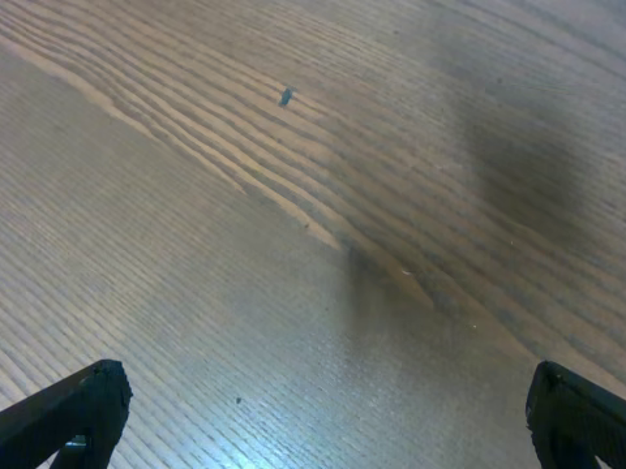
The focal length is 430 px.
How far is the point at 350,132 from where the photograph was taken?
28.0 cm

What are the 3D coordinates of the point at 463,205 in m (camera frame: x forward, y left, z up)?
(0.256, -0.092, 0.018)

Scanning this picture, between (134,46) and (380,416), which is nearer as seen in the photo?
(380,416)

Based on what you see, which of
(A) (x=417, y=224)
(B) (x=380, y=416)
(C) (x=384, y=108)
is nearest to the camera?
(B) (x=380, y=416)

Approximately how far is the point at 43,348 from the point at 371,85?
26.8 cm

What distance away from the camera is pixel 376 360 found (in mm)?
236

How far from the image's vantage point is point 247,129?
0.289m

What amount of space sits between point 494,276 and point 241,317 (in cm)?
14.9

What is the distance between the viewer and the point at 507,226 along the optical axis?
250mm

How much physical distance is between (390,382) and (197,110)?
0.720 feet

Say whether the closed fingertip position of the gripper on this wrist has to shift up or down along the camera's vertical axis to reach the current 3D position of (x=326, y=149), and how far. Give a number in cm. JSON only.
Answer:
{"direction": "up", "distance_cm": 9.0}

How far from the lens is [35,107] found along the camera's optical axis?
315 millimetres

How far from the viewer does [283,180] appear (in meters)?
0.275

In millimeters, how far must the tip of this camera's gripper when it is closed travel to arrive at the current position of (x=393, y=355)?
151

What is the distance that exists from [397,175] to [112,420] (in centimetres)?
21.3

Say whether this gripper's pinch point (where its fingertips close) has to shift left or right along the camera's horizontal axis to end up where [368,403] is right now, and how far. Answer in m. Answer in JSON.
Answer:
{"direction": "right", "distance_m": 0.029}

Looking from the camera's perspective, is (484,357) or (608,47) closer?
(484,357)

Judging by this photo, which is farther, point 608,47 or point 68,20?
point 68,20

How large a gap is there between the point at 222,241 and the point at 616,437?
0.230m

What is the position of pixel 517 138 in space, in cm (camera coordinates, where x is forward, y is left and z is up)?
(26.5, -12.9, 6.1)

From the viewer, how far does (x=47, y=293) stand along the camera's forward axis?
0.887 feet

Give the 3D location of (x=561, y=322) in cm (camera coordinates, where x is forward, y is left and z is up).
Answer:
(23.1, -13.8, -4.9)

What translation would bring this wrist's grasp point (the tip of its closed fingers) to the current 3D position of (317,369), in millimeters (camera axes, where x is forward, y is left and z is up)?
(143, -2, -42)

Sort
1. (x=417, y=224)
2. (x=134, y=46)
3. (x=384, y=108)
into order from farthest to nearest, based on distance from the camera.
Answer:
(x=134, y=46) → (x=384, y=108) → (x=417, y=224)

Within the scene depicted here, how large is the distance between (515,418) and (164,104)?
0.296 meters

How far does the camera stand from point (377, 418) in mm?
227

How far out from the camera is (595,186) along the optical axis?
25.0 centimetres
